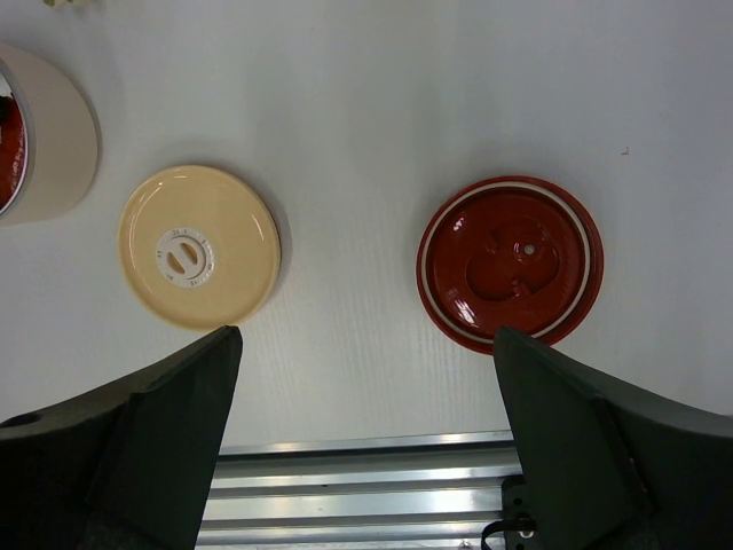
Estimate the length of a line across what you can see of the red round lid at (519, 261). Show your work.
True span ≈ 11.7 cm
Edges: (417, 277), (601, 249)
Span in the image = √((601 − 417)² + (277 − 249)²) = 186 px
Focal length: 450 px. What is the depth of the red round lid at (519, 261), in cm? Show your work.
Distance from the camera = focal length × true span ÷ span in the image = 450 × 11.7 ÷ 186 = 28.3 cm
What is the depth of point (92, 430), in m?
0.071
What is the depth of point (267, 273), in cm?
30.6
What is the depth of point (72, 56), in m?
0.295
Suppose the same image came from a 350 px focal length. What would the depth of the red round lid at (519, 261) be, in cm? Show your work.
Distance from the camera = focal length × true span ÷ span in the image = 350 × 11.7 ÷ 186 = 22.0 cm
